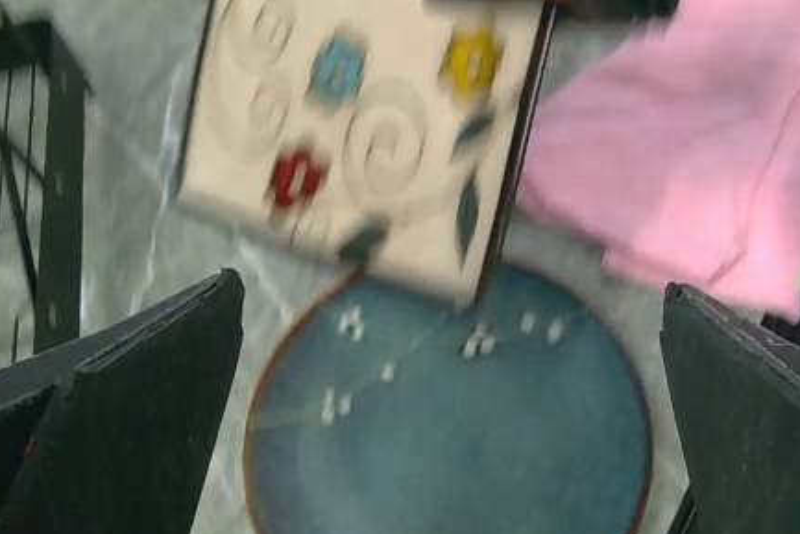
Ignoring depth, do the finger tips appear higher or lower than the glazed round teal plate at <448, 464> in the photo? Higher
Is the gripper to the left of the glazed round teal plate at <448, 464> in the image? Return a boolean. False
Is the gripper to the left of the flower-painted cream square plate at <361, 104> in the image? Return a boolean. False
